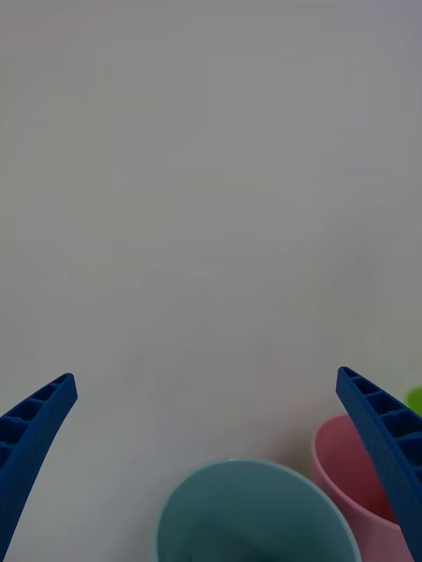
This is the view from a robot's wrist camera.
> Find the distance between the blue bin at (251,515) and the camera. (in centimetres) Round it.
36 cm
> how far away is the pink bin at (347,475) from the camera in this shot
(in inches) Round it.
18 in
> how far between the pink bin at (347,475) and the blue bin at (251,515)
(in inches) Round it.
6 in
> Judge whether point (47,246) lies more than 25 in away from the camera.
no
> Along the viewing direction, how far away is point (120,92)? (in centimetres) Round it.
36 cm
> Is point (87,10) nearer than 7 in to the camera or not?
no
